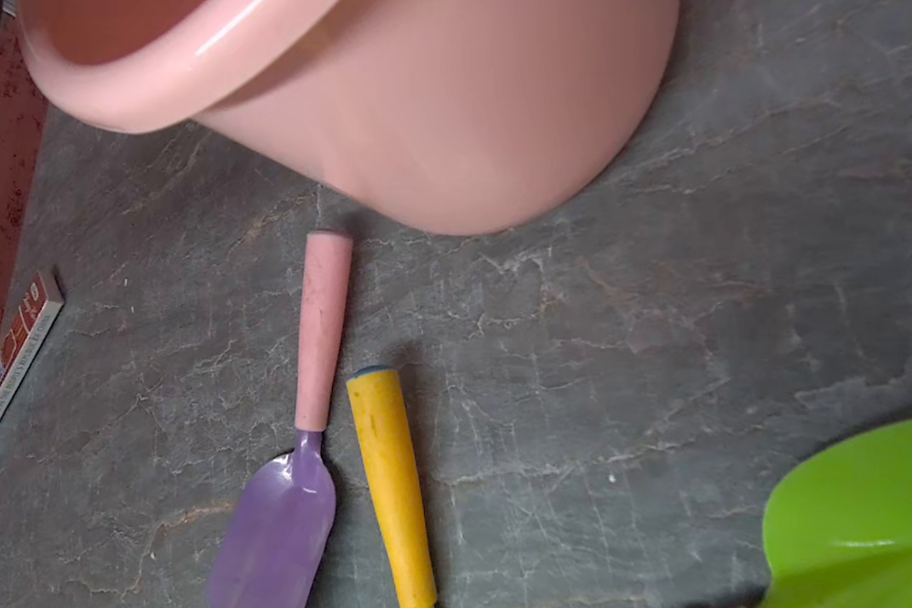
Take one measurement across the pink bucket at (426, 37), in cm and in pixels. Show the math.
Actual span ≈ 22.3 cm
Edges: (24, 30), (673, 30)
Span in the image = 673 - 24 = 649 px
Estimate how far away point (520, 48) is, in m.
0.168
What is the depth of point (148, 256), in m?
0.467
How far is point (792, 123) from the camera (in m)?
0.218
